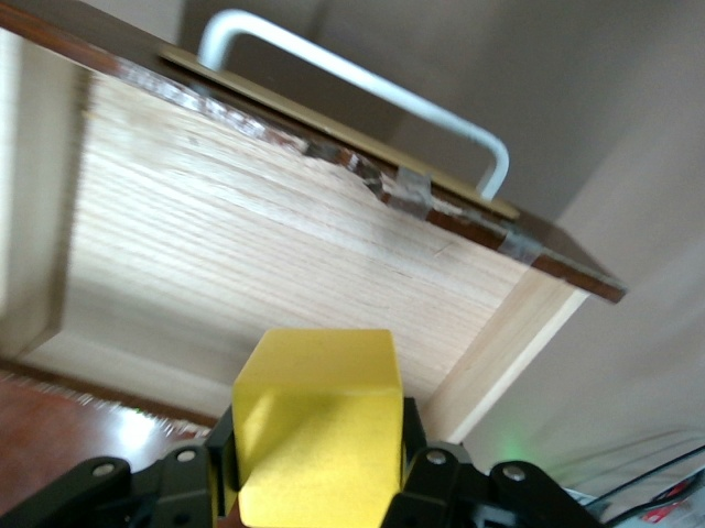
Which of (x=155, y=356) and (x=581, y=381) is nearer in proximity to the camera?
(x=155, y=356)

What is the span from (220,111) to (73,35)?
0.060m

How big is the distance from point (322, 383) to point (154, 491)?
0.051 metres

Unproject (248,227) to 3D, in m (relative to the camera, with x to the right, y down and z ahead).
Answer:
(-0.074, -0.027, 0.296)

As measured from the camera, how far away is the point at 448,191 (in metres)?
0.230

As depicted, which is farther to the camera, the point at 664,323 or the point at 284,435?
the point at 664,323

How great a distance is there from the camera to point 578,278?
0.222 meters

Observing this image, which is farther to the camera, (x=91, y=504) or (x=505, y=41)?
(x=505, y=41)

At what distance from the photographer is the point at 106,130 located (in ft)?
0.860

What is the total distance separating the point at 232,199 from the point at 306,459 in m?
0.200

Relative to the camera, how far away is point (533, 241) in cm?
21.9

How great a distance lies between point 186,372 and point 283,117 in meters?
0.266

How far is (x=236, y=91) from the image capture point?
203mm

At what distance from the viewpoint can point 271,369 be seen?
13.5 centimetres

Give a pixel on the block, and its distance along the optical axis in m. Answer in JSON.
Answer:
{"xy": [317, 425], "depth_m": 0.125}

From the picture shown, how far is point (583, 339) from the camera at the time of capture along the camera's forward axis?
0.478 m

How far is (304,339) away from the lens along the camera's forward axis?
0.529 feet

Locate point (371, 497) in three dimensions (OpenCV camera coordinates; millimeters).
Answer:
(5, 71, 129)
